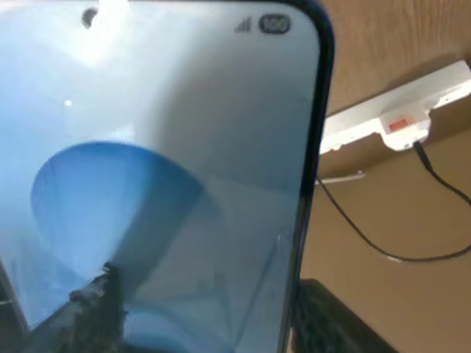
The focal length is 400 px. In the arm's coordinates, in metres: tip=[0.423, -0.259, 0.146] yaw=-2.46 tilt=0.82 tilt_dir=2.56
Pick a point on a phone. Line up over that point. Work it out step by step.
Phone: at (125, 96)
Where the gripper would land: (210, 297)
Offset right in the image ≈ -0.004 m
Offset up in the image ≈ 0.042 m
Image right, in the arm's axes = (cos(yaw), sin(yaw)) = (cos(-2.46), sin(-2.46)) = (-0.777, -0.630)
Image up, in the arm's axes = (-sin(yaw), cos(yaw)) = (0.630, -0.777)
Move = offset right × image right + offset up × image up = -0.004 × (-0.777, -0.630) + 0.042 × (0.630, -0.777) = (0.030, -0.030) m
Target = tip + move = (0.423, -0.259) + (0.030, -0.030) = (0.453, -0.289) m
Distance to move = √(0.030² + (-0.030)²) = 0.042 m
Lined up before moving (within 0.02 m)? 0.042 ≥ 0.02, so no
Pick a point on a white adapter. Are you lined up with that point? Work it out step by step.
White adapter: at (392, 114)
Where the gripper would land: (210, 297)
Offset right in the image ≈ 0.242 m
Offset up in the image ≈ -0.285 m (measured parallel to the ground, though from here the point appears above the landing spot)
Image right, in the arm's axes = (cos(yaw), sin(yaw)) = (cos(-2.46), sin(-2.46)) = (-0.777, -0.630)
Image up, in the arm's axes = (-sin(yaw), cos(yaw)) = (0.630, -0.777)
Move = offset right × image right + offset up × image up = 0.242 × (-0.777, -0.630) + (-0.285) × (0.630, -0.777) = (-0.368, 0.069) m
Target = tip + move = (0.423, -0.259) + (-0.368, 0.069) = (0.055, -0.190) m
Distance to move = √((-0.368)² + 0.069²) = 0.374 m
Lined up (within 0.02 m)? 0.374 ≥ 0.02, so no
